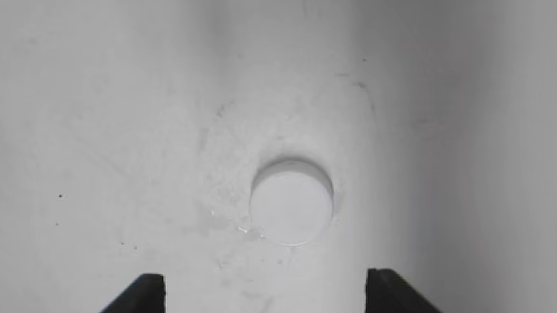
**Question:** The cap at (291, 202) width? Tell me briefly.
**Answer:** About 3.8 centimetres.

